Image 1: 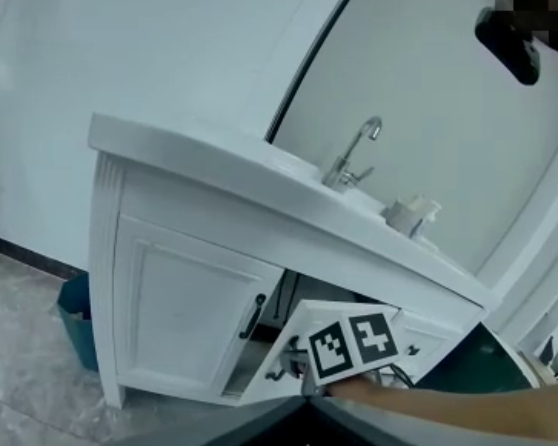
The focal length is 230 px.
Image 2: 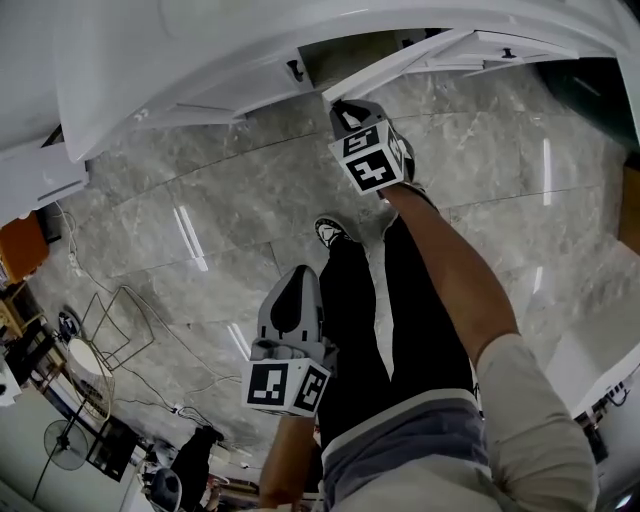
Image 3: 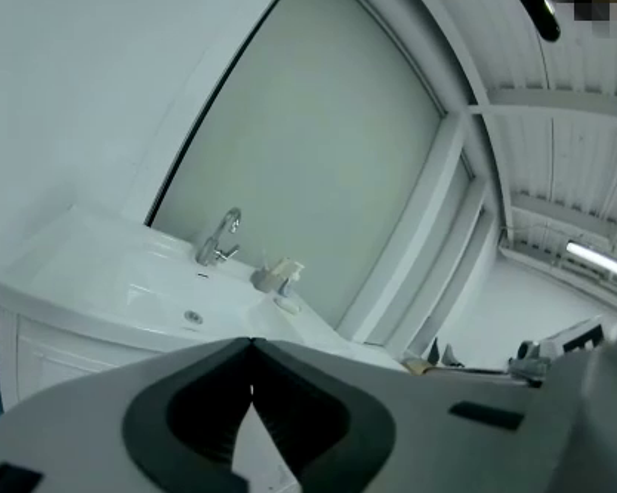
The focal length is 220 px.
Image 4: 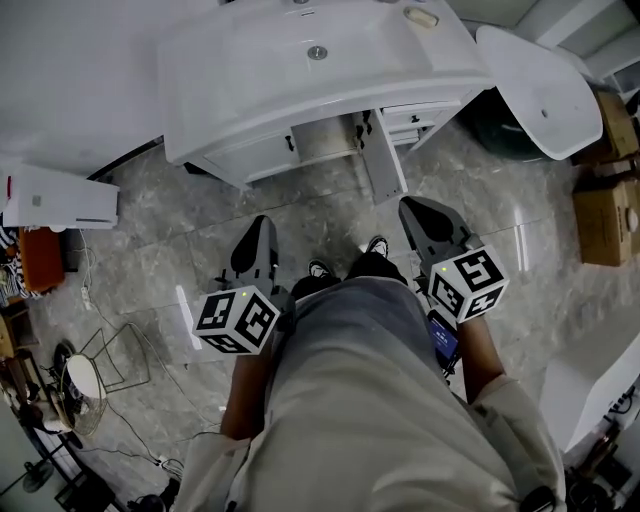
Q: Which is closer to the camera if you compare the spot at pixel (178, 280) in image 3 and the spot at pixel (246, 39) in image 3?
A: The spot at pixel (178, 280) in image 3.
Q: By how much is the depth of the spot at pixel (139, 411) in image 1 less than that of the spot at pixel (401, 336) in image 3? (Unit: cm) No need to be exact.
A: 189 cm.
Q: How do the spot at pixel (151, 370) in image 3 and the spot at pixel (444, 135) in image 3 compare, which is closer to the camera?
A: The spot at pixel (151, 370) in image 3.
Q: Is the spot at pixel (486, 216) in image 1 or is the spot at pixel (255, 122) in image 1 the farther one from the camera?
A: The spot at pixel (486, 216) in image 1.
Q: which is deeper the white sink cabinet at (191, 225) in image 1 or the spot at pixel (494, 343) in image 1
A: The spot at pixel (494, 343) in image 1.
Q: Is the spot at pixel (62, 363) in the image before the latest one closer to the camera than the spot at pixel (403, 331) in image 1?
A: Yes.
